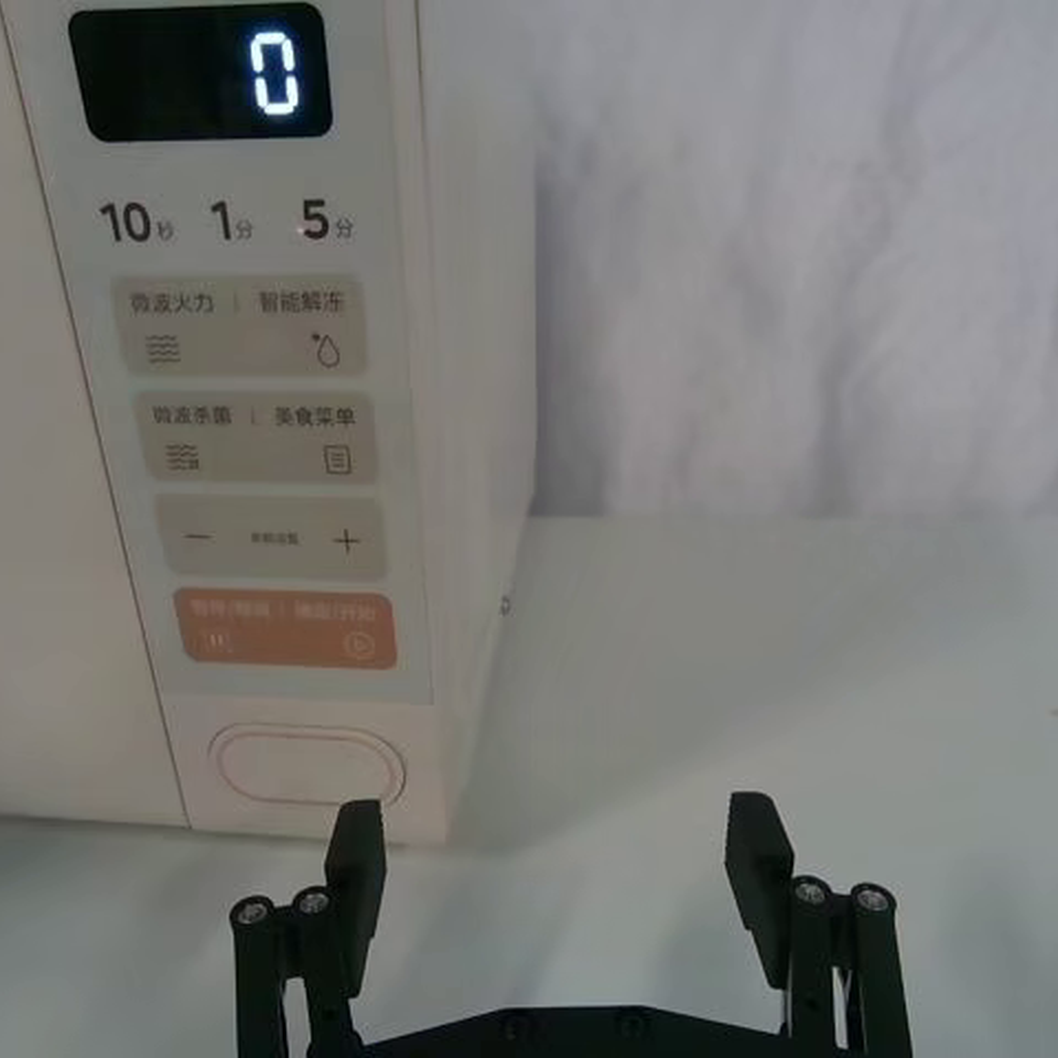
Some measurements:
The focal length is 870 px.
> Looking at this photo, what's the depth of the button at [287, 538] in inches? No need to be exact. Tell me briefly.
The depth is 8 inches.
